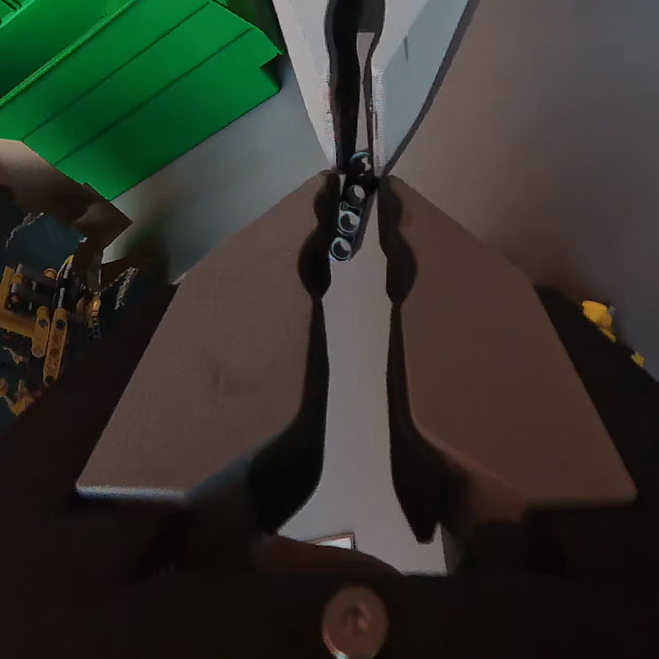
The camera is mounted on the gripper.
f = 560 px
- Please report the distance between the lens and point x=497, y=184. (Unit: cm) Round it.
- 24 cm
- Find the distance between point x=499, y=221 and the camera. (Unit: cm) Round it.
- 23 cm
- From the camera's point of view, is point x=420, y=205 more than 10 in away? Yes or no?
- No
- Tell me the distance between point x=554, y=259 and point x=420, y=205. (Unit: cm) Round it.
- 13 cm
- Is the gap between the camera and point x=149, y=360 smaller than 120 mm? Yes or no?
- Yes
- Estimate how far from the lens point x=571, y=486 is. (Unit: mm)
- 68 mm
